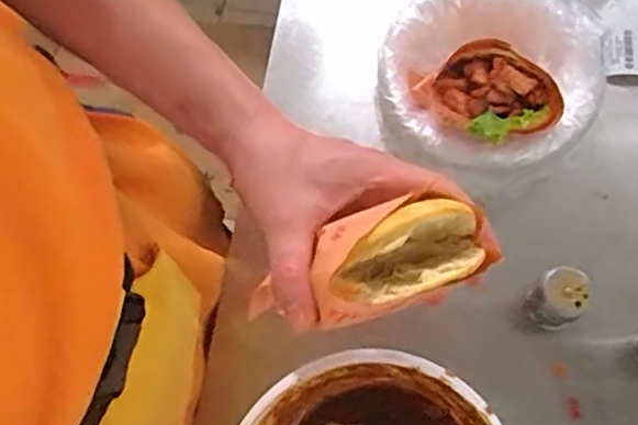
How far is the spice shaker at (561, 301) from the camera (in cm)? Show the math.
Edge pixels: (523, 303), (589, 302)
Actual size ≈ 5.4 cm
Size in the image = sqrt((589 - 523)^2 + (303 - 302)^2) = 66 px
Focal length ≈ 700 px
Depth = focal length * actual size / size in the image = 700 * 5.4 / 66 = 57.3 cm
